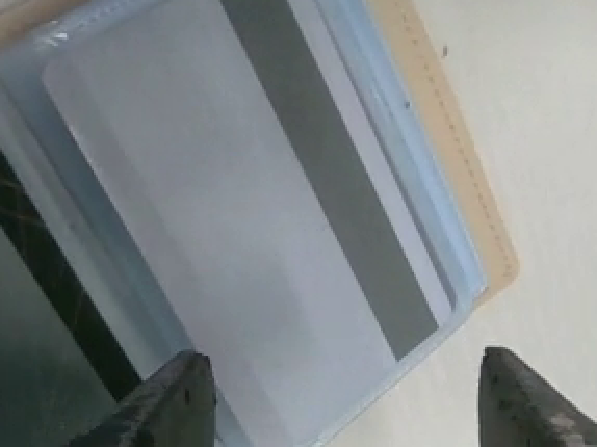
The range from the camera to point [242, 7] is 17.4 cm.
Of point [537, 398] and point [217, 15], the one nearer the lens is point [537, 398].
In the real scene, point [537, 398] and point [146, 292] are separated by 8.2 cm, point to point.
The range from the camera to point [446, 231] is 19.6 cm.
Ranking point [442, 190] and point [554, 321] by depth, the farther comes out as point [554, 321].
